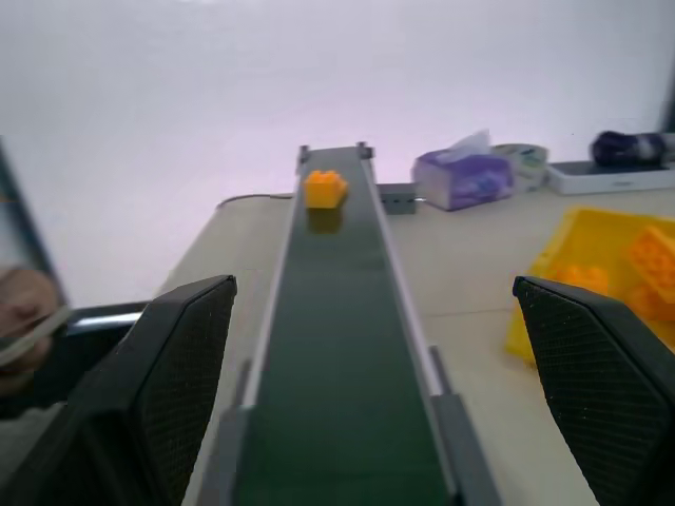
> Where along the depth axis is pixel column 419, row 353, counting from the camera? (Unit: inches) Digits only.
8.5
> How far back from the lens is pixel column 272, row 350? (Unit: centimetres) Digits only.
22.6
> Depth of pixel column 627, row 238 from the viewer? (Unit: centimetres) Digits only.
35.9
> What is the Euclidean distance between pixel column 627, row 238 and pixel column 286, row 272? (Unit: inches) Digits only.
11.7
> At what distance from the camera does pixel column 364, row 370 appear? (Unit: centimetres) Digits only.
20.6
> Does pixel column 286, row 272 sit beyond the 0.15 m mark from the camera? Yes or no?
Yes.
